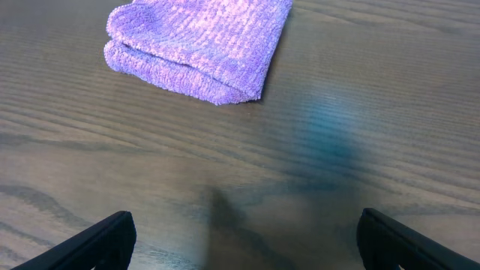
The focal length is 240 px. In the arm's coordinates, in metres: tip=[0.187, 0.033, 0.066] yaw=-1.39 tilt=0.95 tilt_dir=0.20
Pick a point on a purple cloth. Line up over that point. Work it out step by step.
Purple cloth: at (196, 45)
Where the gripper would land: (242, 240)
Gap right in the image ≈ -0.041 m
Gap up in the image ≈ 0.155 m
Image right, in the arm's axes = (cos(yaw), sin(yaw)) = (cos(-1.39), sin(-1.39)) = (0.180, -0.984)
Image up, in the arm's axes = (-sin(yaw), cos(yaw)) = (0.984, 0.180)
Move = gap right × image right + gap up × image up = -0.041 × (0.180, -0.984) + 0.155 × (0.984, 0.180) = (0.145, 0.068) m
New position = tip + move = (0.187, 0.033) + (0.145, 0.068) = (0.332, 0.101) m
Length of the move = √(0.145² + 0.068²) = 0.160 m
Lined up before moving (within 0.02 m)? 0.160 ≥ 0.02, so no
